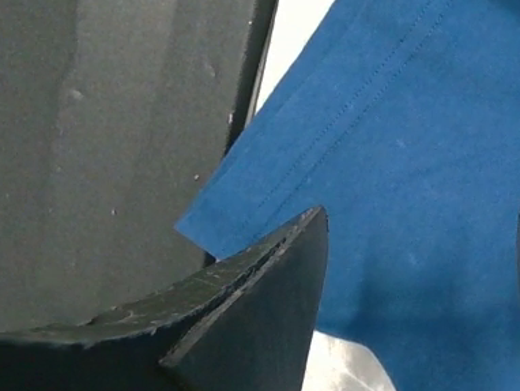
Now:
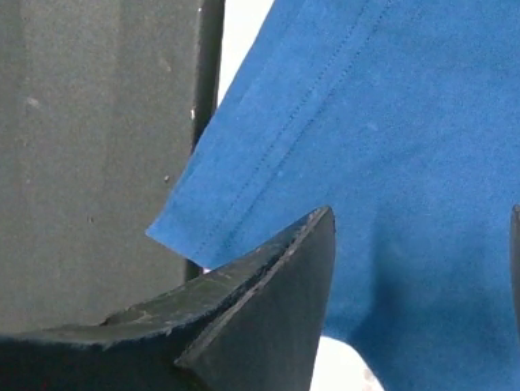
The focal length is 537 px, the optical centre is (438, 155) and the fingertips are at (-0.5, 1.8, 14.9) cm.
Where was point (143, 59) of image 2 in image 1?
[189, 62]
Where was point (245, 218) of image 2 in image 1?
[270, 221]
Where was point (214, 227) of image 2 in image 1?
[240, 226]
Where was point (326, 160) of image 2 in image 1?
[354, 170]
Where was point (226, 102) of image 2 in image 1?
[265, 109]
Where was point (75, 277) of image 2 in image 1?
[90, 268]
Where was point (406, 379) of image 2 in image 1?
[417, 380]
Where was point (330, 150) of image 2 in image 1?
[358, 162]
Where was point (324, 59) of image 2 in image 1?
[363, 78]
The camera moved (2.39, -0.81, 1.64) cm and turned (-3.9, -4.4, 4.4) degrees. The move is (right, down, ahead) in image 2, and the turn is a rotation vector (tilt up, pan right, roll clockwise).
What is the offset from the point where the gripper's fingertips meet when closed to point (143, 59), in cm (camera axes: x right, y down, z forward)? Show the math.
In image 1: (189, 62)
Lens distortion: small
Corrected for the turn = (189, 62) rotated by (3.9, 4.4, -4.4) degrees = (227, 45)
Shift in x = 227 - 143 = 84 px
Pixels from centre = 227 - 438 = -211 px
Depth = (focal length * move right - pixels from centre * move ahead) / shift = (537 * 2.39 - (-211) * 1.64) / 84 = (1283.43 - (-346.04)) / 84 = 1629.47 / 84 = 19.4 cm
Right of the camera = (x - centre x) * depth / focal length = (143 - 438) * 19.4 / 537 = -10.7 cm
Down from the camera = (y - centre y) * depth / focal length = (59 - 155) * 19.4 / 537 = -3.5 cm
Offset = (right, down, depth) - fingertips = (-10.7, -3.5, 19.4) - (-0.5, 1.8, 14.9) = (-10.2, -5.3, 4.5) cm
Would closing now pinch that exact spot? no
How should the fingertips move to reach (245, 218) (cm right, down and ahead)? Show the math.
In image 1: (270, 221)
Lens distortion: small
Corrected for the turn = (270, 221) rotated by (3.9, 4.4, -4.4) degrees = (319, 194)
Shift in x = 319 - 245 = 74 px
Pixels from centre = 319 - 438 = -119 px
Depth = (focal length * move right - pixels from centre * move ahead) / shift = (537 * 2.39 - (-119) * 1.64) / 74 = (1283.43 - (-195.16)) / 74 = 1478.59 / 74 = 20.0 cm
Right of the camera = (x - centre x) * depth / focal length = (245 - 438) * 20.0 / 537 = -7.2 cm
Down from the camera = (y - centre y) * depth / focal length = (218 - 155) * 20.0 / 537 = 2.3 cm
Offset = (right, down, depth) - fingertips = (-7.2, 2.3, 20.0) - (-0.5, 1.8, 14.9) = (-6.7, 0.5, 5.1) cm
Would closing now pinch that exact spot? no
